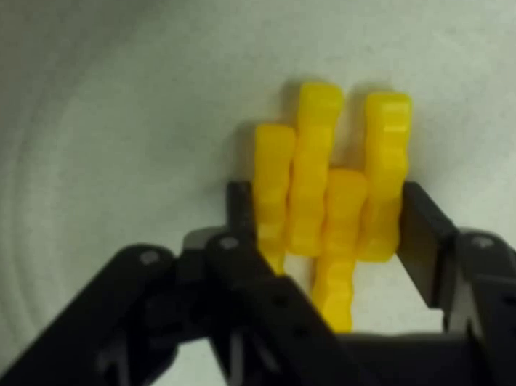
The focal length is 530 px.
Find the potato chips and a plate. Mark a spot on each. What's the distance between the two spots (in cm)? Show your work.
Potato chips: at (313, 175), depth ≈ 16.1 cm
Plate: at (161, 52), depth ≈ 16.0 cm
Gap across the image ≈ 5.9 cm
Depth gap = 16.1 − 16.0 = 0.1 cm
Total distance = √(gap across the image² + depth gap²) = √(5.9² + 0.1²) = 5.9 cm
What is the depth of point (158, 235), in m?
0.175
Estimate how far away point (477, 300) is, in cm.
9.6
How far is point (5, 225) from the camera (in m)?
0.171
